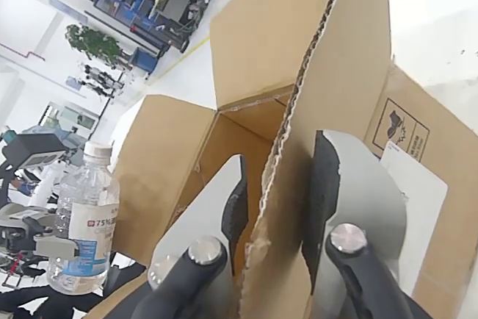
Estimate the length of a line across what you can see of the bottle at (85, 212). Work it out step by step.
Actual span ≈ 17.5 cm
Endpoints: (75, 294), (95, 143)
Span in pixels = √((95 − 75)² + (294 − 143)²) = 152 px
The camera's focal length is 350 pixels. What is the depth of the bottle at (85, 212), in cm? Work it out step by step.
Depth = focal length × actual span ÷ span in pixels = 350 × 17.5 ÷ 152 = 40.3 cm
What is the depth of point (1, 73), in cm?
587.2
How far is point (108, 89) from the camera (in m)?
5.807
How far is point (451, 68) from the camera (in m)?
0.388
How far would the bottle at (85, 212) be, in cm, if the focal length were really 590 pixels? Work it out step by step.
Depth = focal length × actual span ÷ span in pixels = 590 × 17.5 ÷ 152 = 67.9 cm
